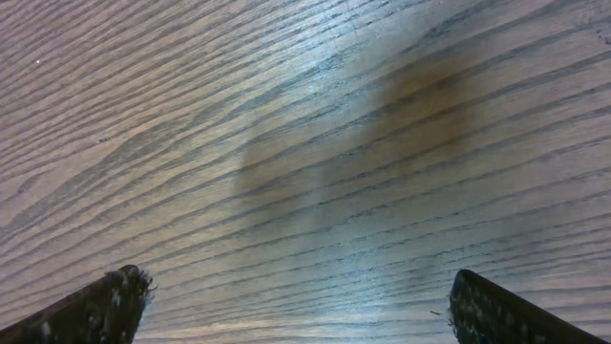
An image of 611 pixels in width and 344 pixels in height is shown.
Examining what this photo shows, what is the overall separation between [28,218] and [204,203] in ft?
0.425

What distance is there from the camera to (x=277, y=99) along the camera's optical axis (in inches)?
5.33

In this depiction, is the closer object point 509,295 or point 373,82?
point 509,295

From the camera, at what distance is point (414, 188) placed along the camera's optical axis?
0.133m

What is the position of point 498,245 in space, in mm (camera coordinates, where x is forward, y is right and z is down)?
(132, 84, 32)

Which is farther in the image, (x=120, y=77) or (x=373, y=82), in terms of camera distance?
(x=120, y=77)

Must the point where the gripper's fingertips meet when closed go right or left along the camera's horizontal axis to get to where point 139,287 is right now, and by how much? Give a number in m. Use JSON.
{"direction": "left", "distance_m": 0.048}

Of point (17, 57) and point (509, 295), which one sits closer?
point (509, 295)

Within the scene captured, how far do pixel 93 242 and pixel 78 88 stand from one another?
93 mm

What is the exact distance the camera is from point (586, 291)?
0.426ft

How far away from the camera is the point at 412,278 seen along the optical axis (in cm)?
14.6

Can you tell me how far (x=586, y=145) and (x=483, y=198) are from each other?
3.9cm

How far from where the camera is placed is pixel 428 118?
4.86 inches

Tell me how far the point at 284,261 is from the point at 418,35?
0.119 m

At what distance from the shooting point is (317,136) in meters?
0.136

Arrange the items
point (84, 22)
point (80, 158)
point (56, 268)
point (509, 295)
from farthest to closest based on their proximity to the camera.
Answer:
point (56, 268)
point (80, 158)
point (84, 22)
point (509, 295)

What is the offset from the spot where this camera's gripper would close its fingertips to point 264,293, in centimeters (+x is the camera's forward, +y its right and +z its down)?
(7.5, -2.1, 3.3)

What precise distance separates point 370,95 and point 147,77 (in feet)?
0.343

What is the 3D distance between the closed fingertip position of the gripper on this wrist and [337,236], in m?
0.057

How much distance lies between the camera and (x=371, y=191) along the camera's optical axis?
13.8 centimetres

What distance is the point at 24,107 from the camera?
169 mm

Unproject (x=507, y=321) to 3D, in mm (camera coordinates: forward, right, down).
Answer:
(70, 46, 34)

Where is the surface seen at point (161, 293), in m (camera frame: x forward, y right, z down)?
(0.188, -0.086, 0.075)

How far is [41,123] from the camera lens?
6.68 inches

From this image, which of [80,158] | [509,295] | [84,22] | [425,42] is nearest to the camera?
[509,295]

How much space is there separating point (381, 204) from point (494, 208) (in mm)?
46

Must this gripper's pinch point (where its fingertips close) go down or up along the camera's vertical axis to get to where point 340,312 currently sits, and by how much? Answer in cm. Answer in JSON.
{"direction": "down", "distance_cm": 4.0}
